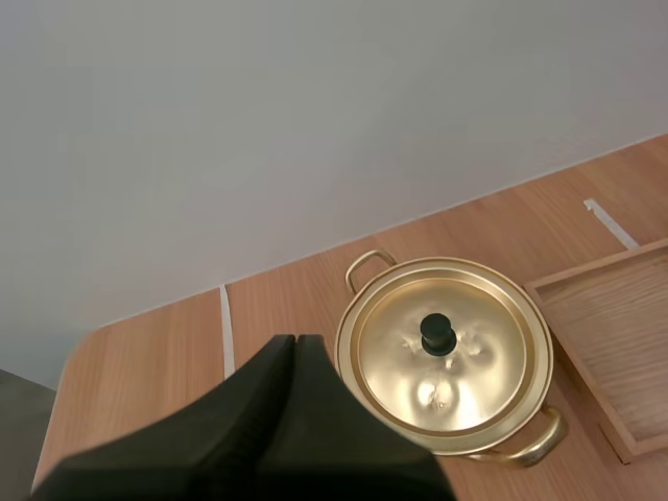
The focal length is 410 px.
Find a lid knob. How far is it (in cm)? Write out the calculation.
Location: (439, 338)
Edges: (430, 314), (443, 353)
Size in pixels = √((443 - 430)² + (353 - 314)²) = 41 px
Actual size ≈ 3.3 cm
Distance from the camera = focal length · actual size / size in pixels = 410 · 3.3 / 41 = 33.0 cm
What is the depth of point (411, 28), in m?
0.337
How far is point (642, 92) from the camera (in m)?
0.445
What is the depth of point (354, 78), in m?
0.359
